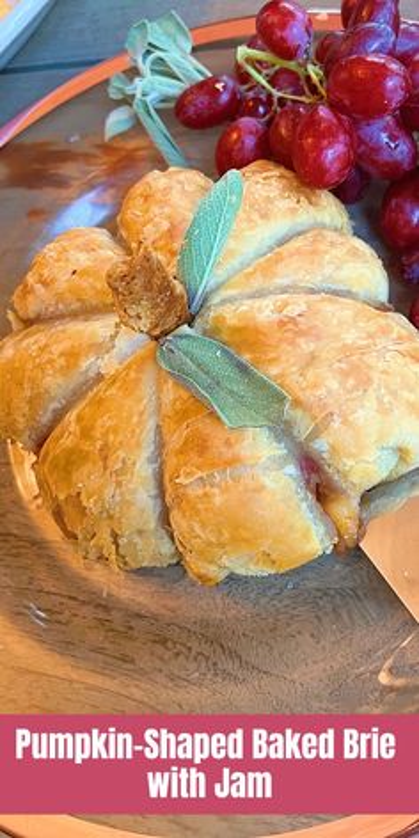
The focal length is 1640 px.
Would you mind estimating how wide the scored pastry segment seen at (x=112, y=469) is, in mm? It measures about 36mm.
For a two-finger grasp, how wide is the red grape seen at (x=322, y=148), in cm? It measures about 1.8cm.
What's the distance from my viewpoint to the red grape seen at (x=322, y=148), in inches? It's 19.6in away.
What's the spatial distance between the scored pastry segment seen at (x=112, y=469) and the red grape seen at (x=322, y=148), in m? Close to 0.118m.
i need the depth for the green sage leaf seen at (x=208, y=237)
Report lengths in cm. Its depth is about 47.4cm.
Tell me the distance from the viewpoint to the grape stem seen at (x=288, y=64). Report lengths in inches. Maybe 20.7in.
